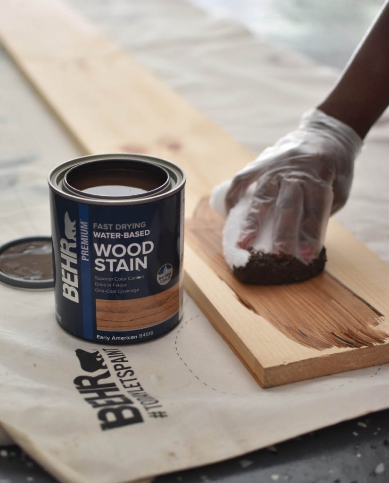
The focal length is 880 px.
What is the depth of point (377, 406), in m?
0.642
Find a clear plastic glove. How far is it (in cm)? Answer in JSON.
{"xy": [297, 186], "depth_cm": 77.1}
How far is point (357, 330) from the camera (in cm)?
70.2
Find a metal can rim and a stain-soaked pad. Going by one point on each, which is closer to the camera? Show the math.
Metal can rim: pixel (116, 202), depth ≈ 63.2 cm
Stain-soaked pad: pixel (260, 250), depth ≈ 75.9 cm
Depths: 63.2 < 75.9
Closer: metal can rim
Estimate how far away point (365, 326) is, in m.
0.708
